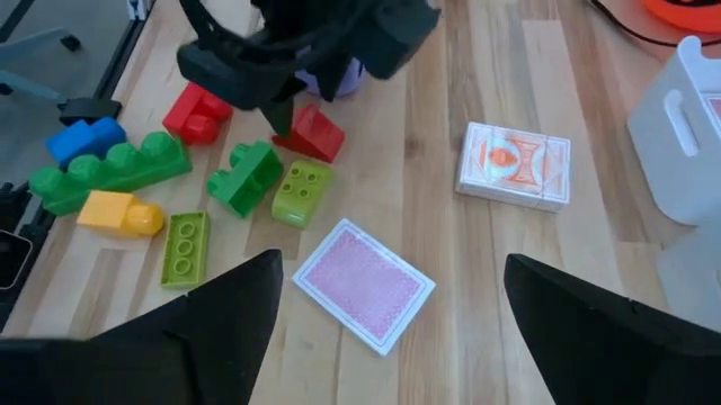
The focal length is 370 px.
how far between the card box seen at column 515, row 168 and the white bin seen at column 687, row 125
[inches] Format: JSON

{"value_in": 5.0}

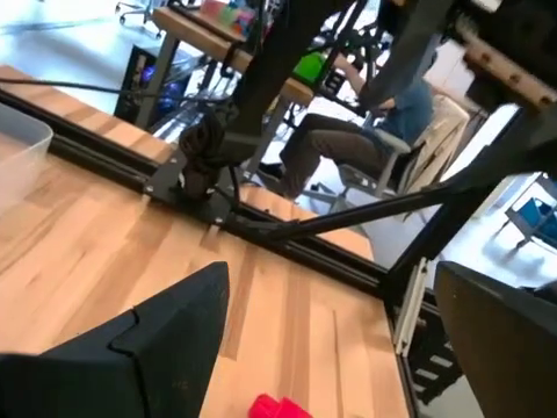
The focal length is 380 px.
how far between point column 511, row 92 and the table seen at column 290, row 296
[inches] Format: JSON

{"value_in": 15.6}

